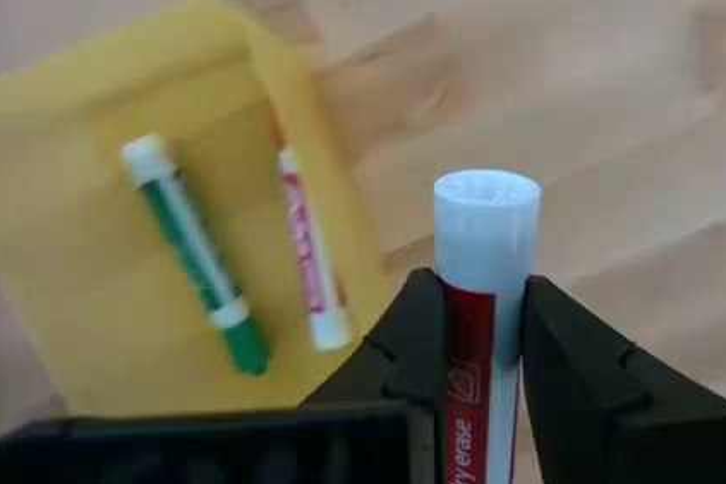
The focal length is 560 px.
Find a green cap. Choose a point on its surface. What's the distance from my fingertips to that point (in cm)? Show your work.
Where the fingertips would meet: at (490, 299), depth ≈ 11.0 cm
Green cap: at (246, 340), depth ≈ 26.3 cm
Ahead = object depth - fingertip depth = 26.3 - 11.0 = 15.3 cm
Right of the fingertips ≈ -10.2 cm
Down from the fingertips ≈ 4.6 cm
Distance = √(ahead² + right² + down²) = √(15.3² + (-10.2)² + 4.6²) = 19.0 cm
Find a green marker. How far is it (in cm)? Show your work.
Pixel: (153, 170)
Opposite edges: (137, 140), (261, 373)
Size in the image = √((261 - 137)² + (373 - 140)²) = 264 px
Actual size ≈ 12.0 cm
Depth = focal length · actual size / size in the image = 560 · 12.0 / 264 = 25.5 cm
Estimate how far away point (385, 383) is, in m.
0.064
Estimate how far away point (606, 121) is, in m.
0.240
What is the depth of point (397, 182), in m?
0.255
